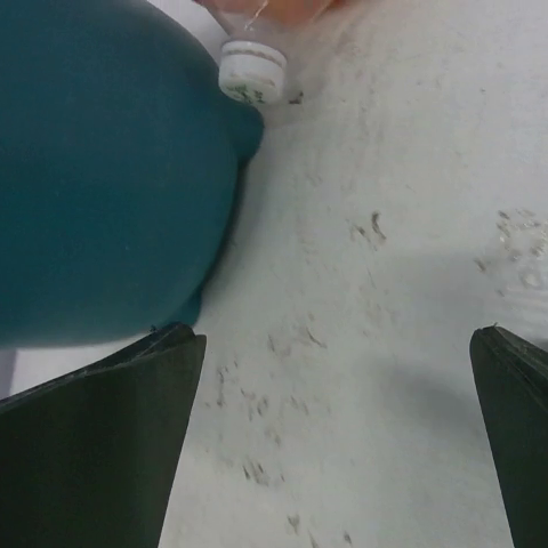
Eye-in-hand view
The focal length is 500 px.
- How far off are the gripper fingertips from the teal bin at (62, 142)? Use millimeters. Digits only.
= 137
